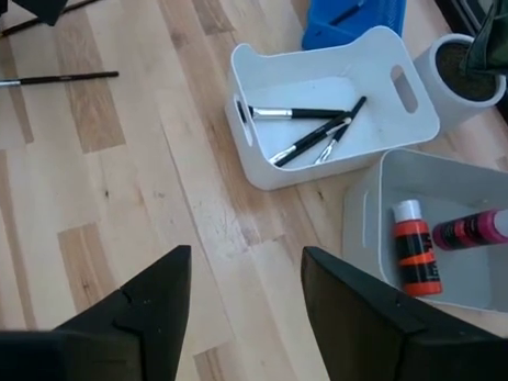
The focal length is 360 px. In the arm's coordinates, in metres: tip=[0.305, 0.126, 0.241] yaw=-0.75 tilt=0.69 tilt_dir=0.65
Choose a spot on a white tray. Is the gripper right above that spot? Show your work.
White tray: at (336, 101)
Where the gripper would land: (189, 299)
Offset right in the picture ~ 0.174 m
Offset up in the picture ~ 0.237 m
Picture right, in the arm's axes = (cos(yaw), sin(yaw)) = (cos(-0.75), sin(-0.75)) = (0.732, -0.682)
Picture up, in the arm's axes = (-sin(yaw), cos(yaw)) = (0.682, 0.732)
Move = offset right * picture right + offset up * picture up = 0.174 * (0.732, -0.682) + 0.237 * (0.682, 0.732) = (0.289, 0.055) m
New position = tip + move = (0.305, 0.126) + (0.289, 0.055) = (0.594, 0.181) m
Distance to move = sqrt(0.289**2 + 0.055**2) = 0.294 m
Lined up (within 0.02 m)? 0.294 >= 0.02, so no
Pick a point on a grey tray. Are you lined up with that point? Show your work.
Grey tray: at (488, 275)
Where the gripper would land: (189, 299)
Offset right in the picture ~ 0.342 m
Offset up in the picture ~ 0.030 m
Picture right, in the arm's axes = (cos(yaw), sin(yaw)) = (cos(-0.75), sin(-0.75)) = (0.732, -0.682)
Picture up, in the arm's axes = (-sin(yaw), cos(yaw)) = (0.682, 0.732)
Move = offset right * picture right + offset up * picture up = 0.342 * (0.732, -0.682) + 0.030 * (0.682, 0.732) = (0.271, -0.211) m
New position = tip + move = (0.305, 0.126) + (0.271, -0.211) = (0.576, -0.085) m
Distance to move = sqrt(0.271**2 + (-0.211)**2) = 0.343 m
Lined up (within 0.02 m)? 0.343 >= 0.02, so no
